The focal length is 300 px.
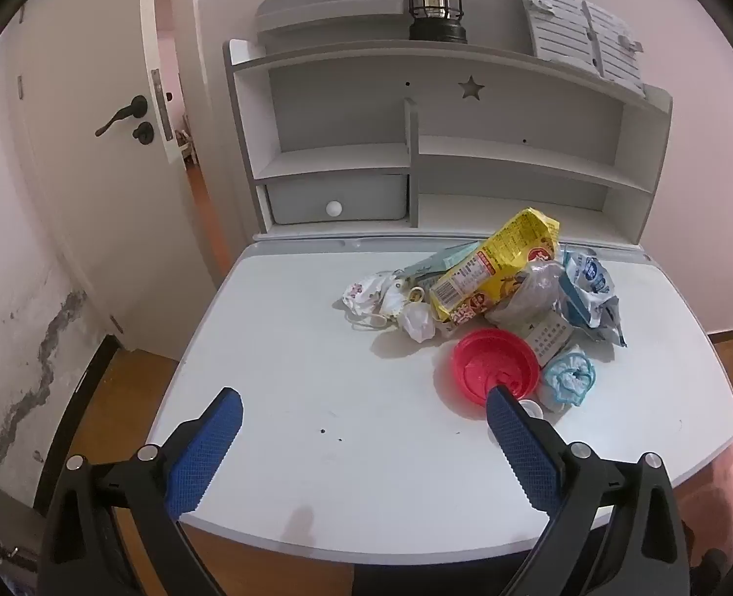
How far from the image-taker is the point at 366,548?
0.159 metres

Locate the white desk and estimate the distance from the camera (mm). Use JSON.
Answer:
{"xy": [311, 379], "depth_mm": 273}

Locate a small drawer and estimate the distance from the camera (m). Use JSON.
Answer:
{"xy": [336, 200], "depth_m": 0.461}

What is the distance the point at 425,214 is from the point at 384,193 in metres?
0.095

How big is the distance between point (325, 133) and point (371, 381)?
0.454 metres

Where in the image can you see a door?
[96, 183]

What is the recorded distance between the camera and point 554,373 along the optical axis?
0.748 ft

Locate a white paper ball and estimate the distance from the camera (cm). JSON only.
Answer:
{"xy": [419, 322], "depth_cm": 26.7}

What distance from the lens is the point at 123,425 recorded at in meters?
0.847

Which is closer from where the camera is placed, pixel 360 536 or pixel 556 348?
pixel 360 536

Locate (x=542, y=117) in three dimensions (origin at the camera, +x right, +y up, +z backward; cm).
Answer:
(34.0, 34.9, -42.9)

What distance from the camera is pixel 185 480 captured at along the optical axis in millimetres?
60

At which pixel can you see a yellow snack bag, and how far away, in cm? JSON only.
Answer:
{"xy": [497, 261], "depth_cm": 24.5}

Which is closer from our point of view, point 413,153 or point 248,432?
point 248,432

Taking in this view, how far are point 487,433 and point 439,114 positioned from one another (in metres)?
0.506

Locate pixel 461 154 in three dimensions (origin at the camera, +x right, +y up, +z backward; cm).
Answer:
(13.9, 21.1, -39.0)

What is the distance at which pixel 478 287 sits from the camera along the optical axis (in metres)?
0.258

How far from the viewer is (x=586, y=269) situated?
8.88 inches

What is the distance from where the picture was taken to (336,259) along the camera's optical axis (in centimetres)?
41.6

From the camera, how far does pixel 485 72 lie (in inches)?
15.46

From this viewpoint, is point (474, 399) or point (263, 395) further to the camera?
point (263, 395)

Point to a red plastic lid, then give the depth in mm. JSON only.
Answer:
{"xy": [495, 367], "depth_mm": 265}

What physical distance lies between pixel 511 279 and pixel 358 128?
1.323 feet
